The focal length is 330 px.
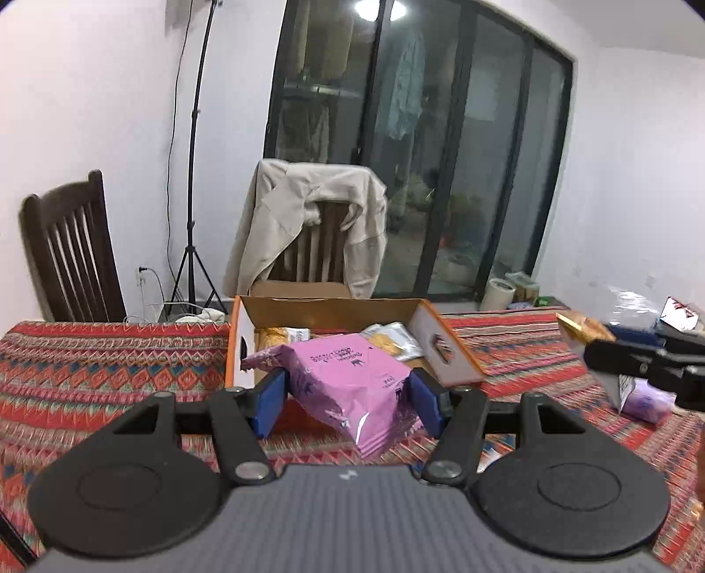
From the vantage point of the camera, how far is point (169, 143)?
1264mm

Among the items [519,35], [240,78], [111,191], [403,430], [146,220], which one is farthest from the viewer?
[519,35]

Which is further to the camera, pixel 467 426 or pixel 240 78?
pixel 240 78

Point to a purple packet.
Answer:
(648, 401)

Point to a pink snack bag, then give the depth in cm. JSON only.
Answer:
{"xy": [353, 384], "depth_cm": 13.2}

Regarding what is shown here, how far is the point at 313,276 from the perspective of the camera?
1.285 metres

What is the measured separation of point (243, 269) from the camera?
1137mm

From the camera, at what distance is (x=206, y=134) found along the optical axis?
1370 millimetres

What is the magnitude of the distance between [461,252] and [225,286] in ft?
5.826

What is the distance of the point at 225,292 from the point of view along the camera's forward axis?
124.0cm

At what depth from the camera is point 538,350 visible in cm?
60.8

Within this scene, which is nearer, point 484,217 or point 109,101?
point 109,101

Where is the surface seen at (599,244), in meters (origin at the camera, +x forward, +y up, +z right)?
(2.178, 0.416, 2.105)

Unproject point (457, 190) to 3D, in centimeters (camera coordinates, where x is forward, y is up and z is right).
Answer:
(213.2, 71.9, 74.3)

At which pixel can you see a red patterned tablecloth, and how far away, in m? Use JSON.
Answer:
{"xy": [110, 366], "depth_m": 0.387}

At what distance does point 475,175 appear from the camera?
83.20 inches

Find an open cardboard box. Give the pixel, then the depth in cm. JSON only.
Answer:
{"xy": [335, 309], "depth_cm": 55.4}

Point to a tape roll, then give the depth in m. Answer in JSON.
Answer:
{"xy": [498, 293], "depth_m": 2.194}

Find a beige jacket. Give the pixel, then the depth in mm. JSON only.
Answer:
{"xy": [309, 221], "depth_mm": 1169}

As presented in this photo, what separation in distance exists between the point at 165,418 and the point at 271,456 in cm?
29.5

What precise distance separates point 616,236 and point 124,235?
3.215 m

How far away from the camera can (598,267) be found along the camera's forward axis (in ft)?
7.223

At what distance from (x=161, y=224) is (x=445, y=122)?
1.796 meters
